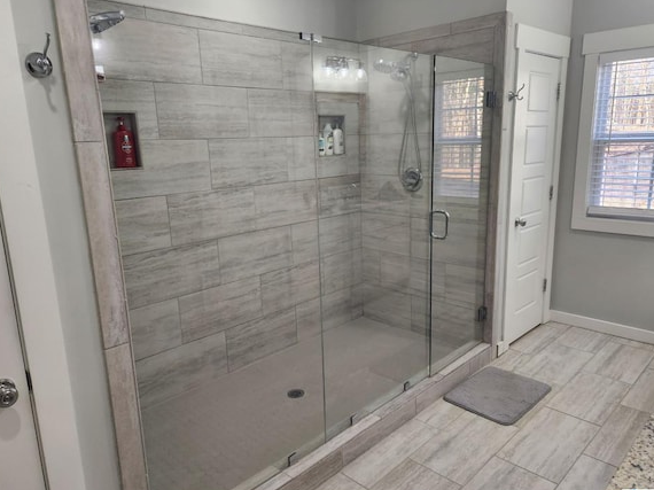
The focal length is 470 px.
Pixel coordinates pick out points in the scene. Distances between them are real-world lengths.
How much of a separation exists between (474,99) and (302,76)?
3.80 feet

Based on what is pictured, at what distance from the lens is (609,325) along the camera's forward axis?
364 cm

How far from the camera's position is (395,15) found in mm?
3427

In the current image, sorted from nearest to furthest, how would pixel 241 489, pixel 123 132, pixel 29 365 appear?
pixel 29 365 < pixel 241 489 < pixel 123 132

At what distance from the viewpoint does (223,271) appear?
3.06 m

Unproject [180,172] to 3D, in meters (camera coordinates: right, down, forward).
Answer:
(-0.84, -0.41, 2.73)

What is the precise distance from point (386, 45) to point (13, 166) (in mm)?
2931

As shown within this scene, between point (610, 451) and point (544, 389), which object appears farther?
point (544, 389)

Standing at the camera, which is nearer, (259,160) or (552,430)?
(552,430)

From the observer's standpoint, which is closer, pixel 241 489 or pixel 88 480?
pixel 88 480

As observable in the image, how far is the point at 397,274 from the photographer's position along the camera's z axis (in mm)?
3577

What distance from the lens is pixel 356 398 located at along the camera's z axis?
109 inches

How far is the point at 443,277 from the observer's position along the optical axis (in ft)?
11.1

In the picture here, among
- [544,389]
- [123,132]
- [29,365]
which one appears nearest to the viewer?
[29,365]

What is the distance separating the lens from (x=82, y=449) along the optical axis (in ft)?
4.73

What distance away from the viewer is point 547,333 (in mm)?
3744

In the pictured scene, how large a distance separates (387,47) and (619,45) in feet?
5.22

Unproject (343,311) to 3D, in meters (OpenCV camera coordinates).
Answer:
(0.13, 0.52, 3.73)

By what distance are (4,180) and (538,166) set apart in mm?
3305

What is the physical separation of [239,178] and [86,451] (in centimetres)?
190

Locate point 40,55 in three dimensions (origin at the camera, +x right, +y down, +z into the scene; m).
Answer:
(-0.73, -0.48, 1.22)

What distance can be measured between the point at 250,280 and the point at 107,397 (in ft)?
5.84

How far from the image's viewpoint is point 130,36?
2430 mm
